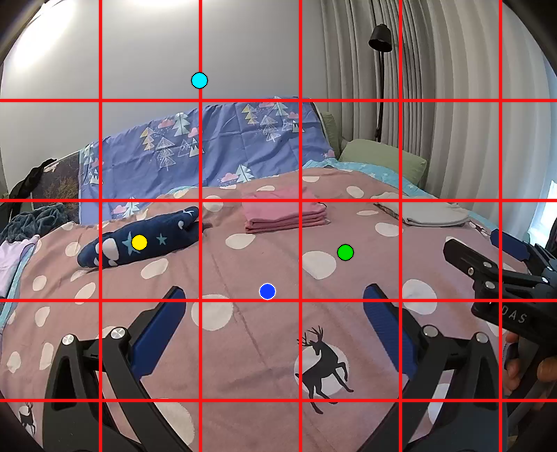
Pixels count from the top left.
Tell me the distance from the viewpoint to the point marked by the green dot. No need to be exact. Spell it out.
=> Thirty-nine centimetres.
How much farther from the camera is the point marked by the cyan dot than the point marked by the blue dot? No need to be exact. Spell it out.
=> Seventy-one centimetres.
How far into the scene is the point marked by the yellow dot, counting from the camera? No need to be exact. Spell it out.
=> Forty-five centimetres.
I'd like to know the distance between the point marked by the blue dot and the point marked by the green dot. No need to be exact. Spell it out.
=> Seventeen centimetres.
